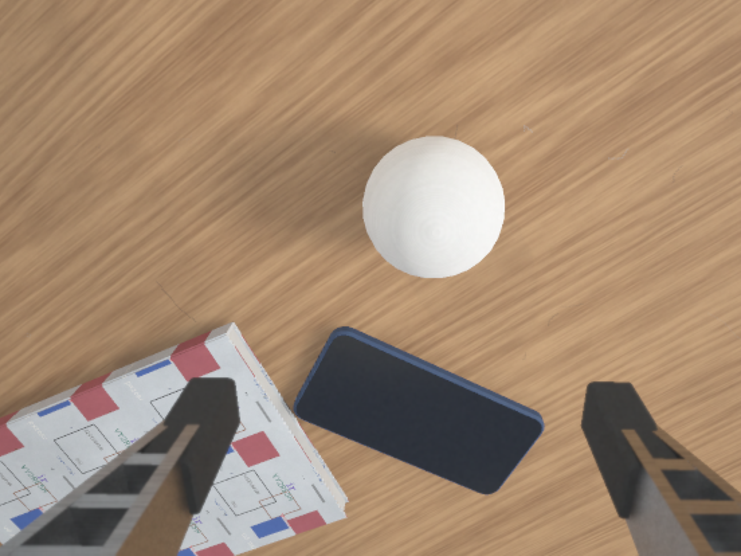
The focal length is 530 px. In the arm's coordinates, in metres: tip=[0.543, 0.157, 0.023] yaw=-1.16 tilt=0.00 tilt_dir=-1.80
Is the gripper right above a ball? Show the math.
Ball: at (434, 207)
Going straight down, the gripper lands at: (412, 211)
Gap right in the image ≈ 0.009 m
Gap up in the image ≈ 0.003 m
Image right, in the arm's axes = (cos(yaw), sin(yaw)) = (cos(-1.16), sin(-1.16)) = (0.399, -0.917)
Image up, in the arm's axes = (-sin(yaw), cos(yaw)) = (0.917, 0.399)
Move = gap right × image right + gap up × image up = 0.009 × (0.399, -0.917) + 0.003 × (0.917, 0.399) = (0.006, -0.007) m
Goal = tip + move = (0.543, 0.157) + (0.006, -0.007) = (0.549, 0.150) m
Length of the move = √(0.006² + (-0.007)²) = 0.009 m
Lined up (within 0.02 m)? 0.009 < 0.02, so yes
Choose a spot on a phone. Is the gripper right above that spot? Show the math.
Phone: at (416, 411)
Going straight down, the gripper lands at: (412, 211)
Gap right in the image ≈ 0.004 m
Gap up in the image ≈ -0.147 m
Image right, in the arm's axes = (cos(yaw), sin(yaw)) = (cos(-1.16), sin(-1.16)) = (0.399, -0.917)
Image up, in the arm's axes = (-sin(yaw), cos(yaw)) = (0.917, 0.399)
Move = gap right × image right + gap up × image up = 0.004 × (0.399, -0.917) + (-0.147) × (0.917, 0.399) = (-0.133, -0.062) m
Goal = tip + move = (0.543, 0.157) + (-0.133, -0.062) = (0.410, 0.095) m
Length of the move = √((-0.133)² + (-0.062)²) = 0.147 m
Lined up (within 0.02 m)? 0.147 ≥ 0.02, so no
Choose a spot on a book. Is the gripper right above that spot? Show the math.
Book: at (130, 400)
Going straight down, the gripper lands at: (412, 211)
Gap right in the image ≈ -0.166 m
Gap up in the image ≈ -0.137 m
Image right, in the arm's axes = (cos(yaw), sin(yaw)) = (cos(-1.16), sin(-1.16)) = (0.399, -0.917)
Image up, in the arm's axes = (-sin(yaw), cos(yaw)) = (0.917, 0.399)
Move = gap right × image right + gap up × image up = -0.166 × (0.399, -0.917) + (-0.137) × (0.917, 0.399) = (-0.192, 0.098) m
Goal = tip + move = (0.543, 0.157) + (-0.192, 0.098) = (0.351, 0.255) m
Length of the move = √((-0.192)² + 0.098²) = 0.216 m
Lined up (within 0.02 m)? 0.216 ≥ 0.02, so no
